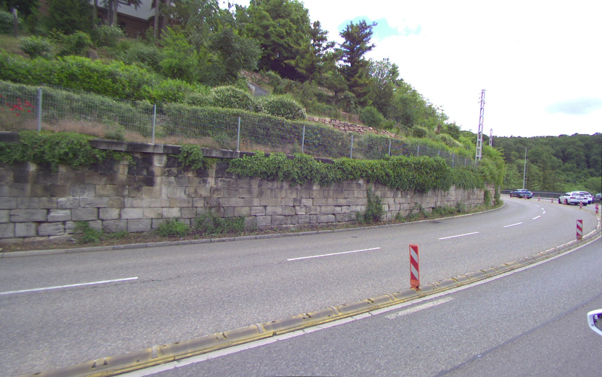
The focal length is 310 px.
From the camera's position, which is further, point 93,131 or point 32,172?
point 93,131

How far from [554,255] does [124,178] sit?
37.0ft

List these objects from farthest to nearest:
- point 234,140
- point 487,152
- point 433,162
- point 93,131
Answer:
point 487,152 → point 433,162 → point 234,140 → point 93,131

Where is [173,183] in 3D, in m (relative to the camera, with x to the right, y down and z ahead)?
(-3.81, -0.19, 9.07)

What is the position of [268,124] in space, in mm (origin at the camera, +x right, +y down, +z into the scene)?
(-1250, -2307, 11155)

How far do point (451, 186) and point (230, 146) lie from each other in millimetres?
14846

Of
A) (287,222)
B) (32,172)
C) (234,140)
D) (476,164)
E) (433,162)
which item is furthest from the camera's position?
(476,164)

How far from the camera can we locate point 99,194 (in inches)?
321

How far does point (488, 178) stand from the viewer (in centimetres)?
2520

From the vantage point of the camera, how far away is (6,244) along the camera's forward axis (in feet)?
23.5

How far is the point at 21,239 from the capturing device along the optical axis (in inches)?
291

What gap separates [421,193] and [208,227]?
11607mm

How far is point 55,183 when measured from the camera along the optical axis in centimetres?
771

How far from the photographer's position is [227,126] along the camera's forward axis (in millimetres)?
10582

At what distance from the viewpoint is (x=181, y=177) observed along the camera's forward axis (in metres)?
9.22

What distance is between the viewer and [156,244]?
27.6 ft

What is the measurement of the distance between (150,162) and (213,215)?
7.63 ft

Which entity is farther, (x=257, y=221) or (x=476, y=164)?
(x=476, y=164)

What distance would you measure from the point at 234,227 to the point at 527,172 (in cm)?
8898

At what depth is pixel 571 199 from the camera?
36445 mm

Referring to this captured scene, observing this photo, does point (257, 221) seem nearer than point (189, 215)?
No

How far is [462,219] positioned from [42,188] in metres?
16.7

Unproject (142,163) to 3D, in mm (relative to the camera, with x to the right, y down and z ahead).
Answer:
(-4515, -730, 8682)
